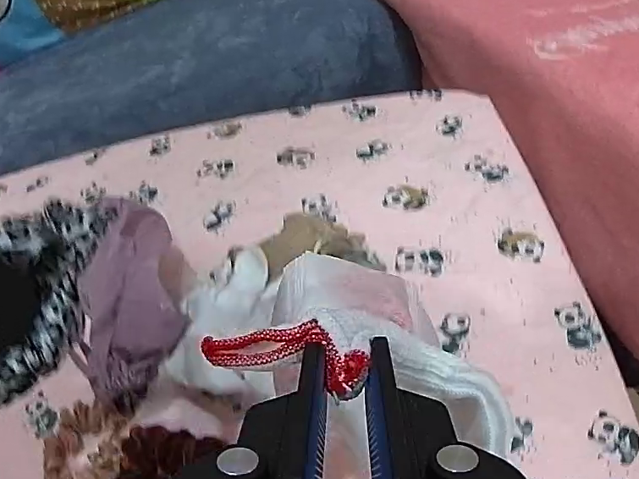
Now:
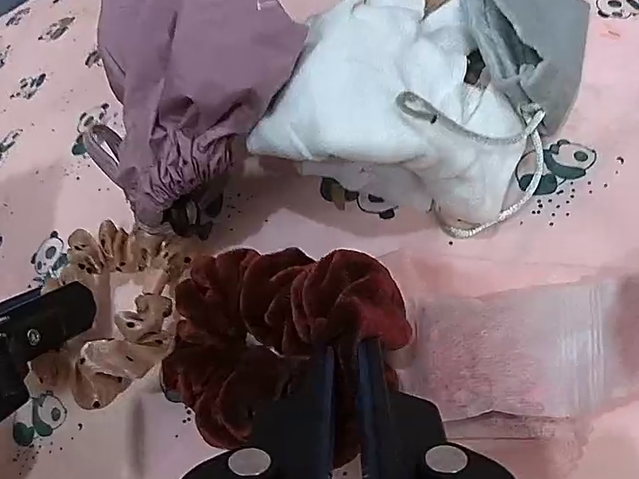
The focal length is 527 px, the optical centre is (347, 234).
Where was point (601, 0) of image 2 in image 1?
[400, 255]
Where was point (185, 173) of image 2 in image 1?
[125, 383]
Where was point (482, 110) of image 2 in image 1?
hidden
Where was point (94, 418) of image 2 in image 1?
out of view
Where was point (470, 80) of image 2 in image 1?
hidden
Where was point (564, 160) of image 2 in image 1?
hidden
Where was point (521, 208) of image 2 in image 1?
hidden
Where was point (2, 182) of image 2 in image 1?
out of view
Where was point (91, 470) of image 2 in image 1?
out of view
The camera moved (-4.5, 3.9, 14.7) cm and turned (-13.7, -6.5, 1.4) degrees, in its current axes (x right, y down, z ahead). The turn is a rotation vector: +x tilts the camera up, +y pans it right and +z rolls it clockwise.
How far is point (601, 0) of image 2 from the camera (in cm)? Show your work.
In image 1: (400, 255)
Lens distortion: too large to triangulate
Depth by eye ≈ 21.9 cm
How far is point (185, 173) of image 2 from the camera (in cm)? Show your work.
In image 1: (125, 383)
Lens distortion: too large to triangulate
Depth by eye ≈ 16.0 cm
